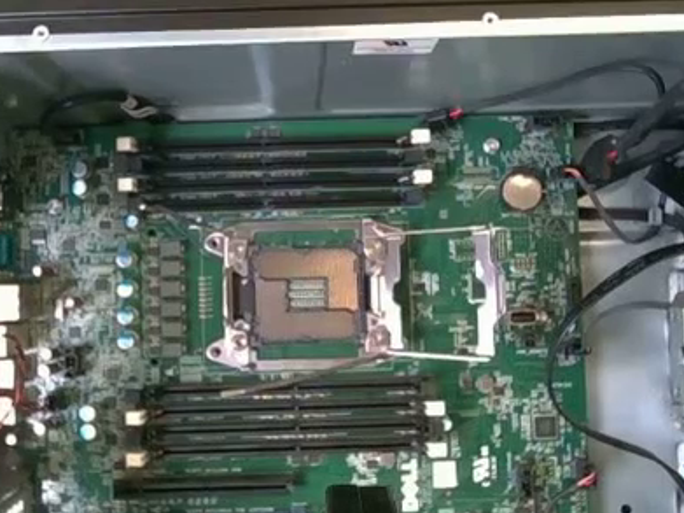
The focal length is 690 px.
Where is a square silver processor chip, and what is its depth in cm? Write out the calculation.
Pixel: (312, 303)
Endpoints: (225, 296), (393, 293)
Apparent size = sqrt((393 - 225)^2 + (296 - 293)^2) = 168 px
Physical size ≈ 8.6 cm
Depth = focal length * physical size / apparent size = 690 * 8.6 / 168 = 35.3 cm
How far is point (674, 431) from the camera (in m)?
0.369
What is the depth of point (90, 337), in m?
0.358
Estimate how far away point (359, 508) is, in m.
0.133
